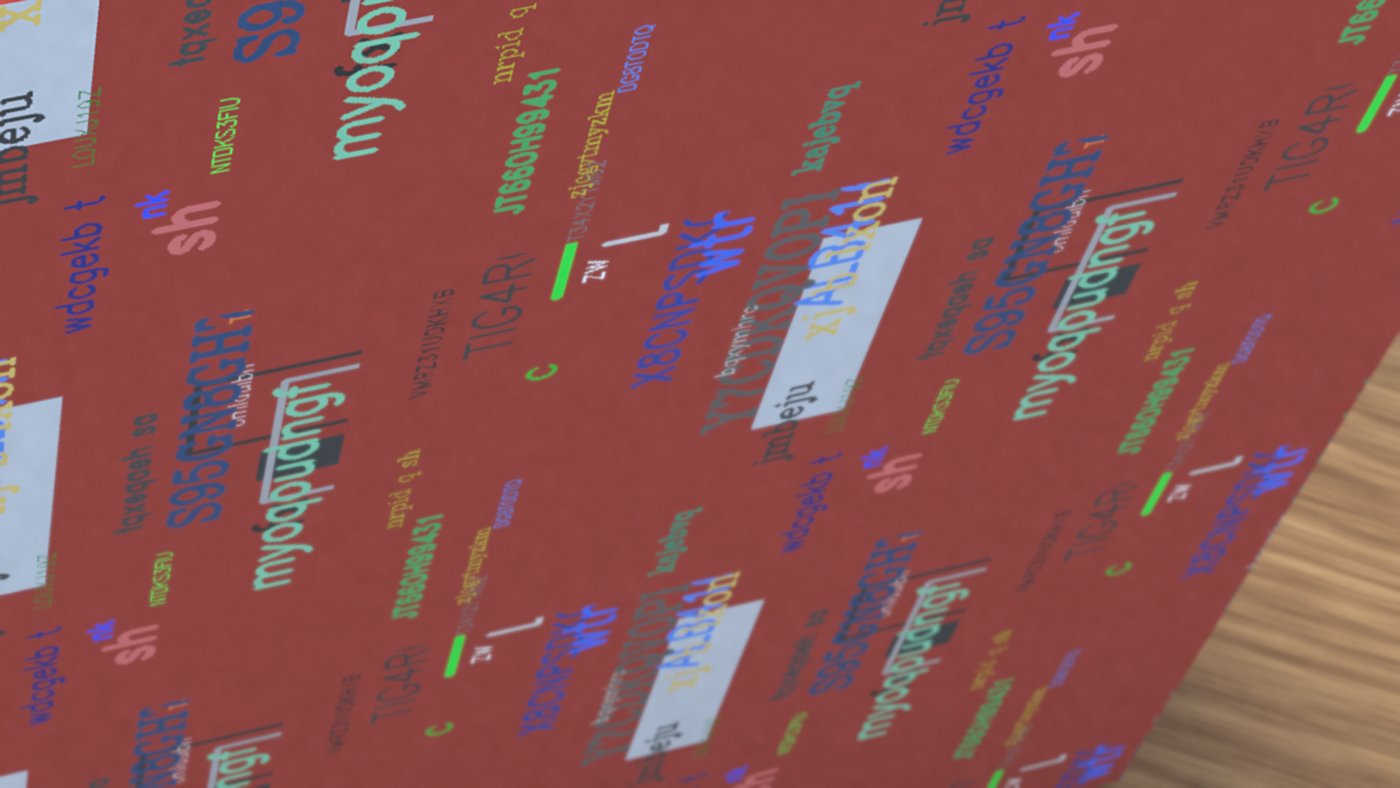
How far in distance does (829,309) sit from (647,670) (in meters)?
0.094

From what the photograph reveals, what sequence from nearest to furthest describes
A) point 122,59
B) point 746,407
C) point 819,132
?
point 122,59 < point 819,132 < point 746,407

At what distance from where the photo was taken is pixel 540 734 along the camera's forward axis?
591 millimetres

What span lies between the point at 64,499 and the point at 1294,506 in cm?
28.5

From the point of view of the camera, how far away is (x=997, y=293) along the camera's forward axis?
0.515 metres

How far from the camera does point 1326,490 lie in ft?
2.359

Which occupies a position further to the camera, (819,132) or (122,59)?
(819,132)

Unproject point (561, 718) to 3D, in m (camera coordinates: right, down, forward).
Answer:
(-0.018, 0.043, 0.589)

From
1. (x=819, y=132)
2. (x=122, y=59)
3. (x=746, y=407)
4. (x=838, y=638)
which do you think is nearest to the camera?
(x=122, y=59)

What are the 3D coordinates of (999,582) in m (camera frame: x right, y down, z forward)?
(0.040, 0.025, 0.596)

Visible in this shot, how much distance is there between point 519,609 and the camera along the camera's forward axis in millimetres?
552

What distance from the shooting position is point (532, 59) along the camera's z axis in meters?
0.433

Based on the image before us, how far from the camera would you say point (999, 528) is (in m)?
0.579

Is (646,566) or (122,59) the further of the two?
(646,566)

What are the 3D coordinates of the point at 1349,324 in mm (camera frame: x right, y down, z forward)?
(81, -9, 557)

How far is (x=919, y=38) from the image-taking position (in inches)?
17.88

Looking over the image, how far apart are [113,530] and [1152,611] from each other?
0.183 meters

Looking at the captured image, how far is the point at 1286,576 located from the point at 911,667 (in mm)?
116

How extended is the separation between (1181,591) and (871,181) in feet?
0.521

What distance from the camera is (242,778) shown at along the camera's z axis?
1.874 ft

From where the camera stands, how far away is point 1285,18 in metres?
0.477

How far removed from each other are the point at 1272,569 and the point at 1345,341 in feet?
0.504

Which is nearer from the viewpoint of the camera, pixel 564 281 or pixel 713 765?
pixel 564 281
